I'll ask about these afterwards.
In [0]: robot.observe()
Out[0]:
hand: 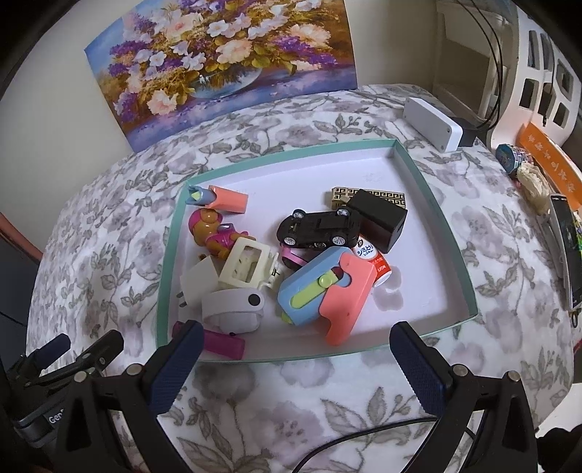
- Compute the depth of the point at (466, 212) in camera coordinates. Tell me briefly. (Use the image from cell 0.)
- 207 mm.
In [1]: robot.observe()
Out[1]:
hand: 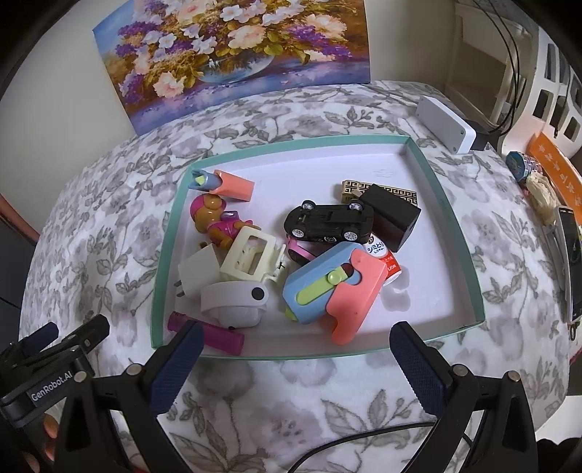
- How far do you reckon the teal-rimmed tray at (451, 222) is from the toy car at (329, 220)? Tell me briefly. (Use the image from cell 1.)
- It's about 125 mm.
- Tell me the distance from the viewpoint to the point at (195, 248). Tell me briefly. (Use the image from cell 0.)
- Somewhere near 246 mm.
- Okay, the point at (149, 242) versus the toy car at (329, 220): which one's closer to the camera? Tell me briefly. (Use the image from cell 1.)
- The nearer one is the toy car at (329, 220).
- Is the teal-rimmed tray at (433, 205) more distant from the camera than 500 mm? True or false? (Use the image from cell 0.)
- False.
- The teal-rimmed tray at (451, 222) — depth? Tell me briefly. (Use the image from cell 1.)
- Looks like 176 mm.
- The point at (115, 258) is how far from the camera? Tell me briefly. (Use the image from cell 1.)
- Roughly 248 mm.
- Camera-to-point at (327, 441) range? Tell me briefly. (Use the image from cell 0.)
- Depth: 137 mm.
